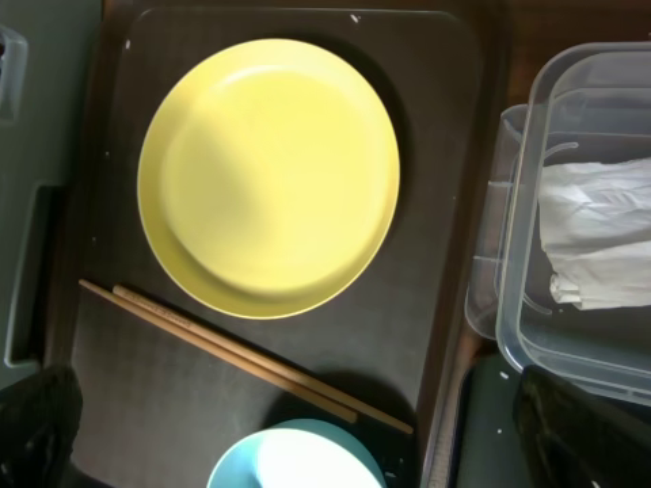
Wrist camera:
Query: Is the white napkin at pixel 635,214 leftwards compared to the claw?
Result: nope
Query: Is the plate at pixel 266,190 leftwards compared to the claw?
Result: yep
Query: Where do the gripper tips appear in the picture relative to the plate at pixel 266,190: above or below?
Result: below
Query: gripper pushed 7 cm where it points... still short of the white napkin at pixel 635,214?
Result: yep
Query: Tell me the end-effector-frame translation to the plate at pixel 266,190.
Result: left by 1.9 cm / down by 2.5 cm / forward by 22.5 cm
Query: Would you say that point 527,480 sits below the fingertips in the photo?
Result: yep
